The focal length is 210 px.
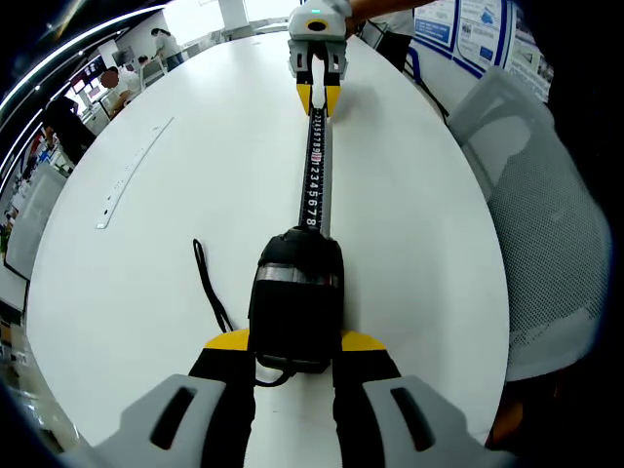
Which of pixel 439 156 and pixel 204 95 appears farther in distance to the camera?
pixel 204 95

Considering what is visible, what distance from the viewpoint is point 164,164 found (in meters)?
0.287

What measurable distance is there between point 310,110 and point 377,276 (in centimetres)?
25.7

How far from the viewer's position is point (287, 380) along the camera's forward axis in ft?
0.479

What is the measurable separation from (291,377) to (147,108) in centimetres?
89.1

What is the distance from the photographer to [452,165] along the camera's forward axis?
0.771ft

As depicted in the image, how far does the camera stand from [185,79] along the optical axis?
22.46 inches

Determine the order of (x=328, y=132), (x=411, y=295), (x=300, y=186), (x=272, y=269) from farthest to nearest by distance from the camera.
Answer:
(x=328, y=132) → (x=300, y=186) → (x=411, y=295) → (x=272, y=269)

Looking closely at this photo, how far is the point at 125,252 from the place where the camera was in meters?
0.216

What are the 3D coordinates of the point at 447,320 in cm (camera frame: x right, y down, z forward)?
(13.8, 7.8, 15.3)

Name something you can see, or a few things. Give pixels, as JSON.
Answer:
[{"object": "chair", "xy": [546, 224]}]

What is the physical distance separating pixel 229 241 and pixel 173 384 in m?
0.167

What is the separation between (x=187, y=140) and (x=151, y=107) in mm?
470

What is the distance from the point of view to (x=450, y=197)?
0.693 ft

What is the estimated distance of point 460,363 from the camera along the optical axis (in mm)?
131

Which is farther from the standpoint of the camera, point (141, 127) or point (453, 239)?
point (141, 127)

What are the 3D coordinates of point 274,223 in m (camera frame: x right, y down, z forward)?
(-0.030, -0.016, 0.213)

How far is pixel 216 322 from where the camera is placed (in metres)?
0.172
